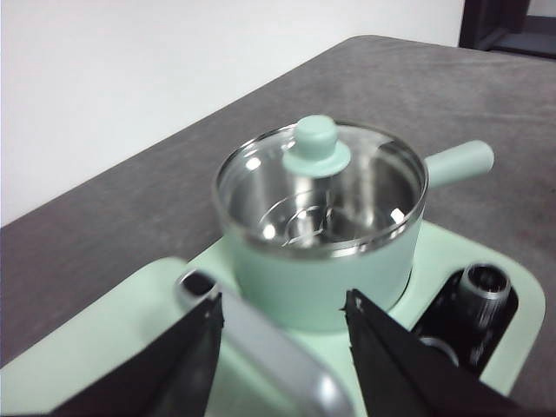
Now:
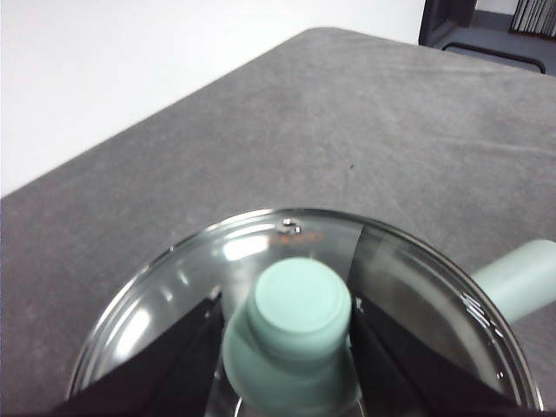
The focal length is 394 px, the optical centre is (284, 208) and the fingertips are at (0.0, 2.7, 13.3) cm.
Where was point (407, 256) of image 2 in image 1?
[389, 147]
